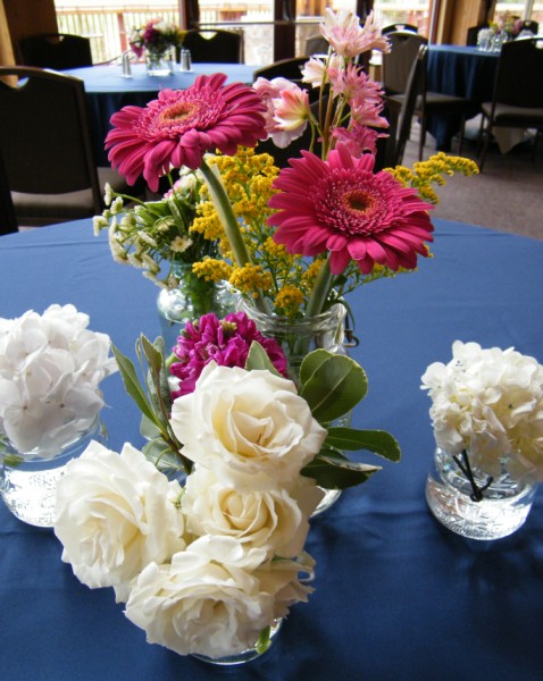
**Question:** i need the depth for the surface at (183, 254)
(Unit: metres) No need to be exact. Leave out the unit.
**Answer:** 0.78

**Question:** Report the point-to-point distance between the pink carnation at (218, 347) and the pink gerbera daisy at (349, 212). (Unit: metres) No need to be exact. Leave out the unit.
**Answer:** 0.12

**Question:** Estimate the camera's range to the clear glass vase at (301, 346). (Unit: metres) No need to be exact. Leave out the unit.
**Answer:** 0.67

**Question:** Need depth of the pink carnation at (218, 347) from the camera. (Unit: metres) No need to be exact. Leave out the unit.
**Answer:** 0.56

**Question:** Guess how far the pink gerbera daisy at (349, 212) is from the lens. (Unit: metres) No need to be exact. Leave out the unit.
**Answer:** 0.56

